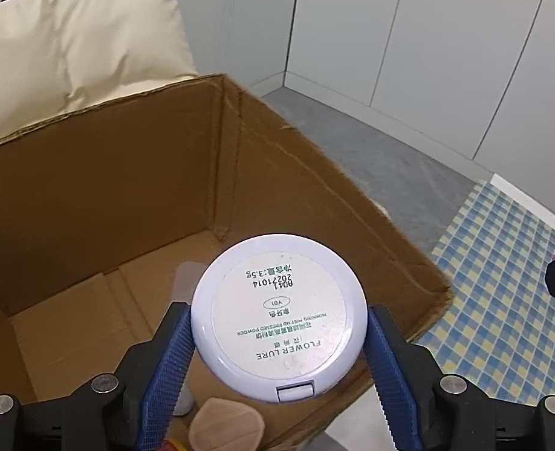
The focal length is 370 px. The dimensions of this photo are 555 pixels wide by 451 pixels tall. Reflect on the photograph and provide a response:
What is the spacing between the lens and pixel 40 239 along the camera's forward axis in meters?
0.309

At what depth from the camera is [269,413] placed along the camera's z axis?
336 mm

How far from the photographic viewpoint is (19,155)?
0.244m

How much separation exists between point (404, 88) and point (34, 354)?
141.2 cm

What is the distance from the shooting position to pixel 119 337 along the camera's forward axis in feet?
1.170

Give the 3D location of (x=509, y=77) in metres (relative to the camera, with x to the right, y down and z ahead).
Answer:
(0.799, -0.503, 1.020)

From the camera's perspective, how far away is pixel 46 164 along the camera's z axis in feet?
0.877

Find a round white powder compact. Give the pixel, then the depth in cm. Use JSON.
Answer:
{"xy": [279, 318], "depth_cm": 11.3}

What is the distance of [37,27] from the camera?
341 mm

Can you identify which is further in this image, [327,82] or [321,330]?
[327,82]

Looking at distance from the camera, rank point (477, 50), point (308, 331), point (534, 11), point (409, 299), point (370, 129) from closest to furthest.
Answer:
point (308, 331), point (409, 299), point (534, 11), point (477, 50), point (370, 129)

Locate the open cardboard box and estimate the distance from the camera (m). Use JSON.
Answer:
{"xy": [68, 233], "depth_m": 0.330}

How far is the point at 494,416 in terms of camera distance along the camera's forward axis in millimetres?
62

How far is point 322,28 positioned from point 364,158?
57.4cm

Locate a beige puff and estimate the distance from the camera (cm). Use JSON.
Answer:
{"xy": [226, 433], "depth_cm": 29.6}

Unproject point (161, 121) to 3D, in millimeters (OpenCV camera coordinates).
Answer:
(-106, -94, 317)

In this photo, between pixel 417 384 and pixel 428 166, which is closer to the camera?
pixel 417 384

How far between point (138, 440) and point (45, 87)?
46.6 centimetres

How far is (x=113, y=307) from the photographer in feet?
1.237

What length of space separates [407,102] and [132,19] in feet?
3.882

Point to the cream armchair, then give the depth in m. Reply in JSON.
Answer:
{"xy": [7, 64], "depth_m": 0.326}
